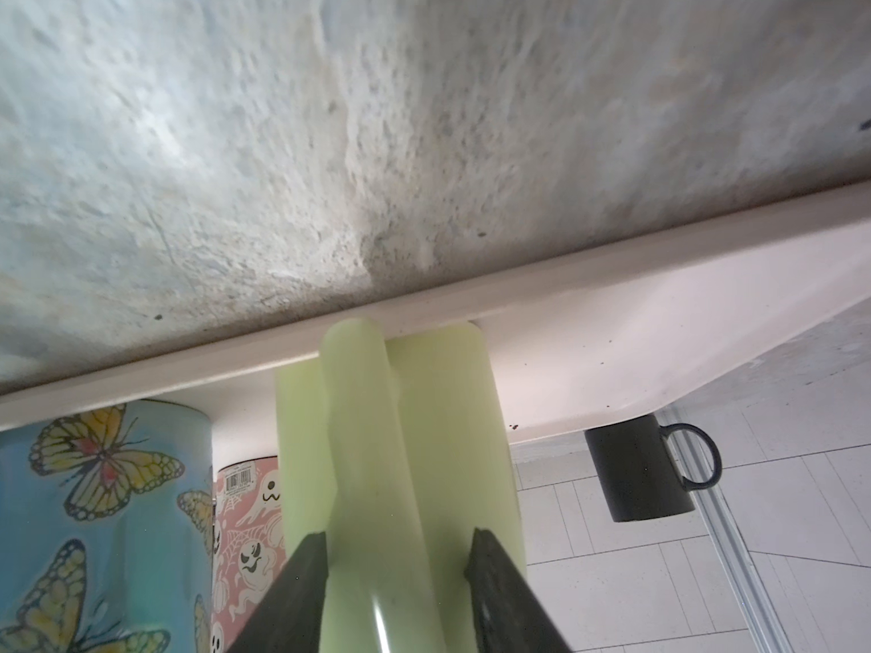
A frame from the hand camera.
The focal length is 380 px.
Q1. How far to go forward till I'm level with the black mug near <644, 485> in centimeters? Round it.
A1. 23

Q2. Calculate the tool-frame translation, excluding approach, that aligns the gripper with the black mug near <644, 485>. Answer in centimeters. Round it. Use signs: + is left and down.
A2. -27, 23

